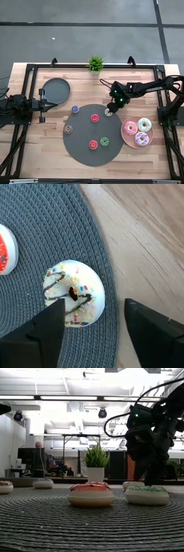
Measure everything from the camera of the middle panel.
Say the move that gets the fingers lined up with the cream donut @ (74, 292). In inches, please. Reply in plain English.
Translate 0.6 in left and 0.3 in up.
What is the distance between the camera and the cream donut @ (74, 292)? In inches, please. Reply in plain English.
It's about 4.2 in away.
